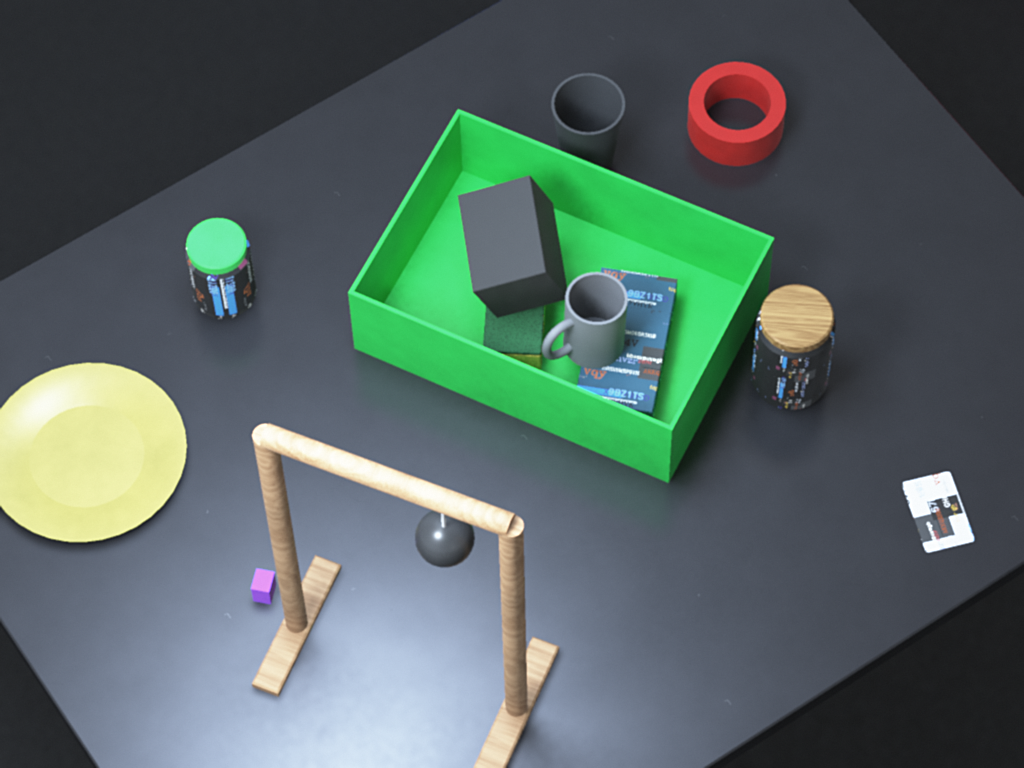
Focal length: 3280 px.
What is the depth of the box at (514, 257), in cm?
356.0
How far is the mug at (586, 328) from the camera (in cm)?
366.4
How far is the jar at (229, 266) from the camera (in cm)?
353.6
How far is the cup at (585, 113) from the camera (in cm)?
362.7
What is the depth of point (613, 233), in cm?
366.8
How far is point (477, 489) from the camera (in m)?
3.52
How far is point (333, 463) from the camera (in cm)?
304.0
